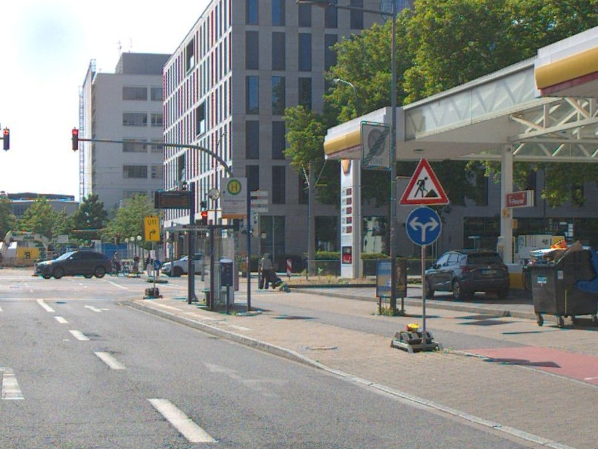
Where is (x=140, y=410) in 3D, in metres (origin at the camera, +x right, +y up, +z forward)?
(-1.66, -1.86, 11.28)

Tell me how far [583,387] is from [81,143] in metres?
34.9

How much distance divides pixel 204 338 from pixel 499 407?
37.9 feet

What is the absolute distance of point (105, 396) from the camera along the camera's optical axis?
12368mm

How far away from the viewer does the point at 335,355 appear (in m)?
17.7

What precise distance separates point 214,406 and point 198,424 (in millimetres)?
1465

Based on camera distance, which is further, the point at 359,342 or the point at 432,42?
the point at 432,42

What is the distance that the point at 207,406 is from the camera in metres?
11.7

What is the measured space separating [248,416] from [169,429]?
1.17m

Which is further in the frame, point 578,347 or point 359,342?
point 359,342

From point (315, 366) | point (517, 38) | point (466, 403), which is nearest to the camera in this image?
point (466, 403)

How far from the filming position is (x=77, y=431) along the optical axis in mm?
9800

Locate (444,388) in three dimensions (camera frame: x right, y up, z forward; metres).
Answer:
(1.80, -1.95, 13.54)

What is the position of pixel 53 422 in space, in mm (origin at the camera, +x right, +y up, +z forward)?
(-2341, -1801, 10210)

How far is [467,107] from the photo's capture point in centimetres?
3180

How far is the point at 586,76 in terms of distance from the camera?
79.0 feet

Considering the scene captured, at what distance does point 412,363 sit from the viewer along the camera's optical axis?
53.0 feet

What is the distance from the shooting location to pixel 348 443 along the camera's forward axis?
31.2ft

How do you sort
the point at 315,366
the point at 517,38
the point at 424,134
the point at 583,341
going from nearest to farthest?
the point at 315,366 < the point at 583,341 < the point at 424,134 < the point at 517,38

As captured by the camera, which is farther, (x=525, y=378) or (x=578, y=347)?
(x=578, y=347)

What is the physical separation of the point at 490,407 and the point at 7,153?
119 ft

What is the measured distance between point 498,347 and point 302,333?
5228 mm

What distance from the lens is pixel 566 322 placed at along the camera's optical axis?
22.4 metres
